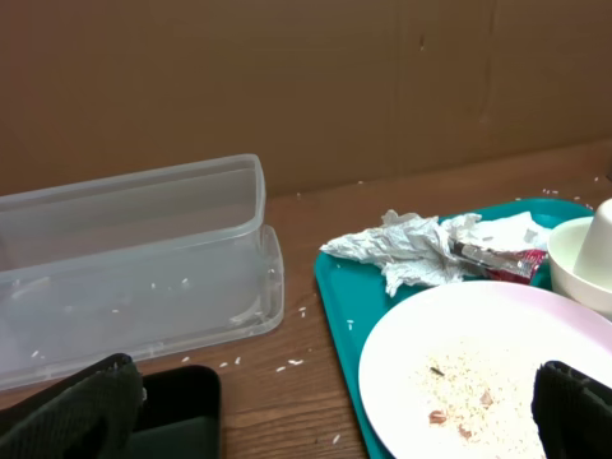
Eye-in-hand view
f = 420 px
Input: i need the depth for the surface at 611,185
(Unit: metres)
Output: 0.497m
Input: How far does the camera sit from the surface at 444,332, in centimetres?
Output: 30.9cm
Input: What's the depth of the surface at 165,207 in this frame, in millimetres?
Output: 467mm
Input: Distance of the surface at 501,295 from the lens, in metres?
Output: 0.321m
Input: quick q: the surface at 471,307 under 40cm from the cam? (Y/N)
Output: Y
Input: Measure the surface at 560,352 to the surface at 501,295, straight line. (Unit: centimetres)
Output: 5.9cm
